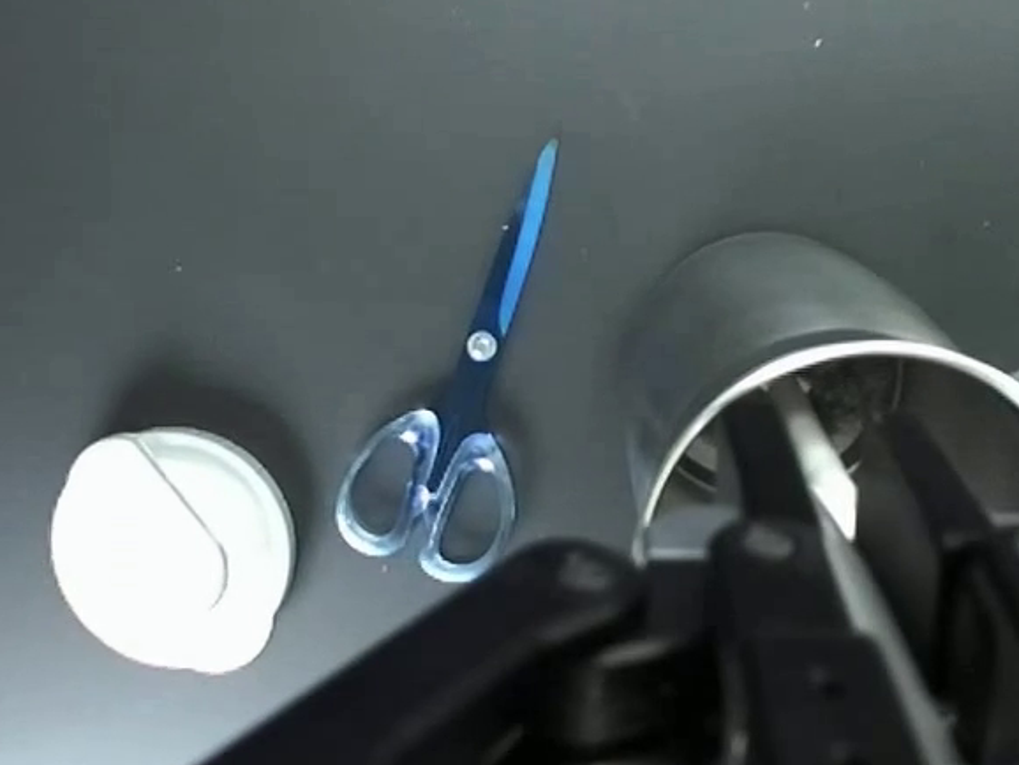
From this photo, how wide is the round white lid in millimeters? 88 mm or so.
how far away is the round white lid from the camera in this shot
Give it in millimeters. Depth: 463 mm.
